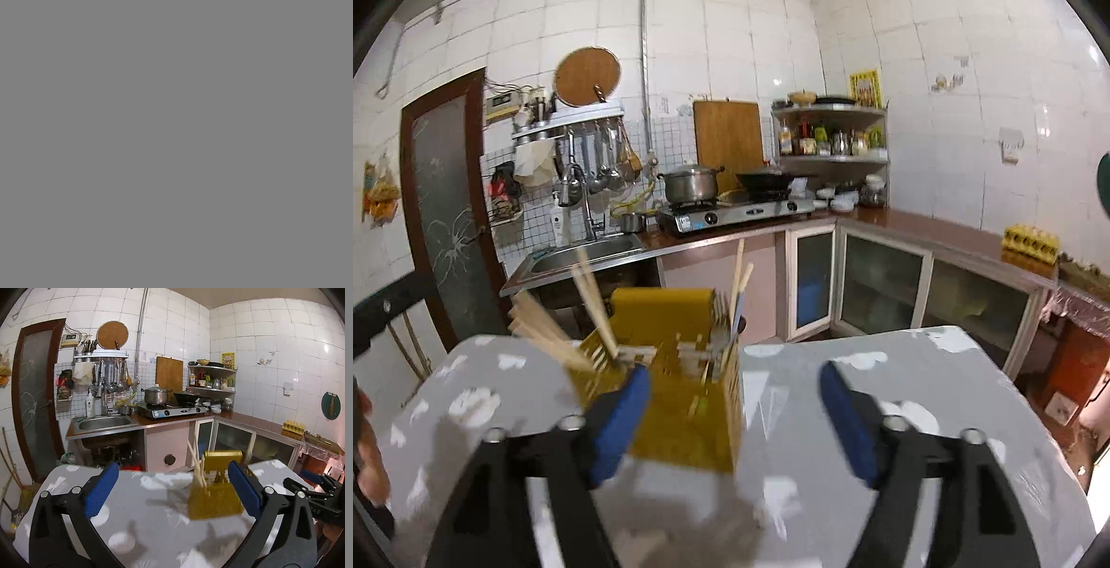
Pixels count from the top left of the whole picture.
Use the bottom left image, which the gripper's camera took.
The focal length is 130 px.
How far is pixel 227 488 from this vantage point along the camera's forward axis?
0.244m

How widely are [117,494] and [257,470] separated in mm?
544

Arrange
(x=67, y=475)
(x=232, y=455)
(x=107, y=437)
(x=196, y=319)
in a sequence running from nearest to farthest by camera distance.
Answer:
(x=232, y=455) < (x=67, y=475) < (x=107, y=437) < (x=196, y=319)

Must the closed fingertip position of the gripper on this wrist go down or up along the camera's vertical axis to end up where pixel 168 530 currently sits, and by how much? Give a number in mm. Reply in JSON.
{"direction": "down", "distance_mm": 214}

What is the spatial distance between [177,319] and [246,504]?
2168mm

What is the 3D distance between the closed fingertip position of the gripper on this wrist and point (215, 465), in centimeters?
22.2

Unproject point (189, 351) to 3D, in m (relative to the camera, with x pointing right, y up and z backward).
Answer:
(0.262, 1.130, -1.805)

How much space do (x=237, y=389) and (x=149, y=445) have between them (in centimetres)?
153.9

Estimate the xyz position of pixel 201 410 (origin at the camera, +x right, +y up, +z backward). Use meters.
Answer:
(0.333, 0.171, -1.493)

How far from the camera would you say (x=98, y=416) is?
121.0 cm

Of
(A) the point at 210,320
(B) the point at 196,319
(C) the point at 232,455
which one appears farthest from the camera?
(A) the point at 210,320

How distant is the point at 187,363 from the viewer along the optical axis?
72.06 inches

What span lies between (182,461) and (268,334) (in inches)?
83.85

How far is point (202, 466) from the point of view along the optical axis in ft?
1.006

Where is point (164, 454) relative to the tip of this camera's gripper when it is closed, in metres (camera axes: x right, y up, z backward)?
(-0.077, -0.253, -1.164)

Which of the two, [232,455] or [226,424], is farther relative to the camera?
[226,424]

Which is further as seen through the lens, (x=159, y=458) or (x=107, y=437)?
(x=159, y=458)

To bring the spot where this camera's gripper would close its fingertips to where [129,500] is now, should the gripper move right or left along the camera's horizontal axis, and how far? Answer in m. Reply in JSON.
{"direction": "left", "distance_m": 0.124}

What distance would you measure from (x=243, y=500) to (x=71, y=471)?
0.536 metres

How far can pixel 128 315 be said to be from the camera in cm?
112.1

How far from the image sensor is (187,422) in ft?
4.537

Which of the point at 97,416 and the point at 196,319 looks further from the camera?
the point at 196,319

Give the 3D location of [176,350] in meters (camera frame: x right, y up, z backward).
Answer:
(0.056, 1.054, -1.663)

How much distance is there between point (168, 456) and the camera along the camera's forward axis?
4.402 ft

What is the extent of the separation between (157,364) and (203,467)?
5.022ft

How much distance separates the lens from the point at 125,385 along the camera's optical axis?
1.331m

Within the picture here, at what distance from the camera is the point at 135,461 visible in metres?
1.300
